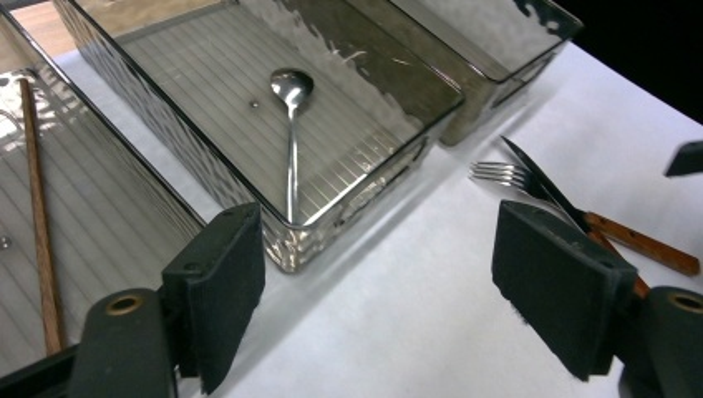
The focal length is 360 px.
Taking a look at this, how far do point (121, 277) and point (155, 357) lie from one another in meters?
0.193

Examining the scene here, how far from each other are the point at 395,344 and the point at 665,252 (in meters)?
0.242

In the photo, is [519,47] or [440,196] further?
[519,47]

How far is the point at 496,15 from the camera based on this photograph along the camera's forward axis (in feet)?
1.205

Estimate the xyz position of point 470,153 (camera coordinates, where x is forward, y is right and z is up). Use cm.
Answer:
(32.0, 10.5, 4.1)

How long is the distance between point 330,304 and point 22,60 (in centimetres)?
28.6

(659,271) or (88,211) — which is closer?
(88,211)

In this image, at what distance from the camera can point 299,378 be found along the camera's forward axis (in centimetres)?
20.6

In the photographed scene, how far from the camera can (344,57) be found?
30.6 cm

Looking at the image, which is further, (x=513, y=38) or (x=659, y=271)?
(x=513, y=38)

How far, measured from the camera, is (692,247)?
0.315m

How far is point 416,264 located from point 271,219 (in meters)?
0.121

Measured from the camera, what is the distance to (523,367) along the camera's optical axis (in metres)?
0.234

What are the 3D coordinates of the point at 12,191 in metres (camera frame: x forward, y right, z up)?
(0.223, -0.212, 0.005)

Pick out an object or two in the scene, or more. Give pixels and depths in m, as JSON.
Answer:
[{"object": "wooden-handled knife", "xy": [582, 218], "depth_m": 0.297}, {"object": "metal spoon", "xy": [290, 140], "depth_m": 0.285}, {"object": "thin wooden stick", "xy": [37, 218], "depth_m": 0.216}]

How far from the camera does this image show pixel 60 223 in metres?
0.220

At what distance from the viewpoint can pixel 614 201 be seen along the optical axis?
1.068 ft

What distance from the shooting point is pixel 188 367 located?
69mm
